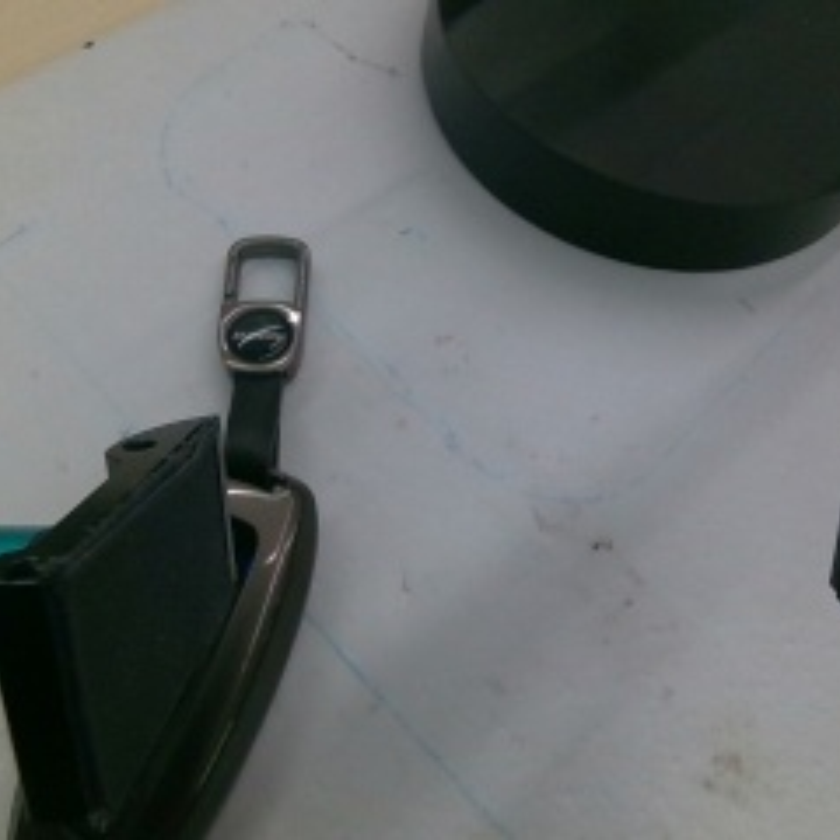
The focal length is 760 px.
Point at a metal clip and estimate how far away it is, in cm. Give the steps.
Location: (260, 323)
Opposite edges: (226, 301), (302, 309)
Span in pixels = sqrt((302 - 226)^2 + (309 - 301)^2) = 76 px
Physical span ≈ 1.9 cm
Depth = focal length * physical span / span in pixels = 760 * 1.9 / 76 = 19.0 cm
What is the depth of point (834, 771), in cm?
16.9
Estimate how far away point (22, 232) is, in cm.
20.3
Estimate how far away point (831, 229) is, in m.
0.227
